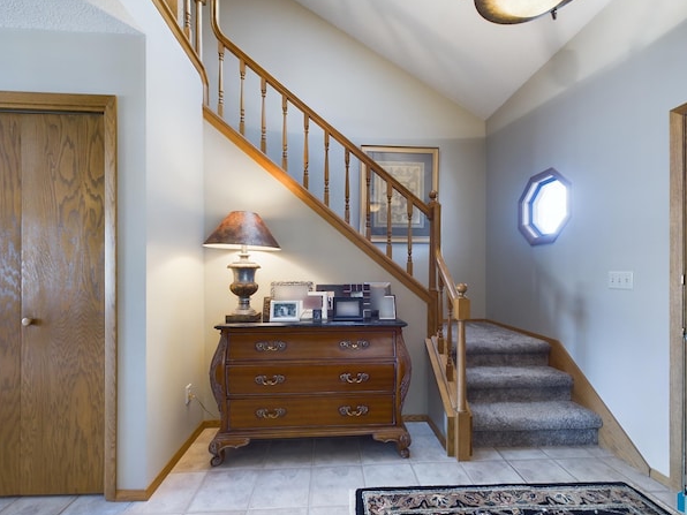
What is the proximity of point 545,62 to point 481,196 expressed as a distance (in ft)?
4.47

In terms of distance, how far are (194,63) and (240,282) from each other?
1656 millimetres

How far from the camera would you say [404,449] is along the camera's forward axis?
2010 mm

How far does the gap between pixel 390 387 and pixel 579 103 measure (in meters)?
2.48

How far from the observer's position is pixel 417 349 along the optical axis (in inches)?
99.5

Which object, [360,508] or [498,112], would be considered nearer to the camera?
[360,508]

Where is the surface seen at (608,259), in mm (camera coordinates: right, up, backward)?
(1771, -17, -2124)

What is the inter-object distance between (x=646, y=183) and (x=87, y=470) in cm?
352

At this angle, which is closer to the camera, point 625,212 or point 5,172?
point 5,172

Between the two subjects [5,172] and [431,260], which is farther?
[431,260]

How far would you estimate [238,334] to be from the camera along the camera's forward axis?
199 cm

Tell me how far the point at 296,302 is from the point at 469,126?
9.70 feet

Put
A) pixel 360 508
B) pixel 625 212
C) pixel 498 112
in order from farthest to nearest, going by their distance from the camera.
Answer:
pixel 498 112 → pixel 625 212 → pixel 360 508

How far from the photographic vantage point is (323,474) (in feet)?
6.12

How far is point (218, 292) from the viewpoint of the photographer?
97.2 inches

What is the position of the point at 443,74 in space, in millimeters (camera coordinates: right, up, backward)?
(1047, 1920, -3380)

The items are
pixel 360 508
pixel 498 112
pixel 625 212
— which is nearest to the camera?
pixel 360 508

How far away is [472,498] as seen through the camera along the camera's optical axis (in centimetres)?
163

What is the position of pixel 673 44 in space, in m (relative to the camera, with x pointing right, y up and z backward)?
(1.78, 1.15, -1.73)

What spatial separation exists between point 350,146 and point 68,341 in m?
2.23

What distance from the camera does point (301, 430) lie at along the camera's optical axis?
6.52 feet

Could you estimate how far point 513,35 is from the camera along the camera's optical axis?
2627mm

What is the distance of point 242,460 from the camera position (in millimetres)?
2024
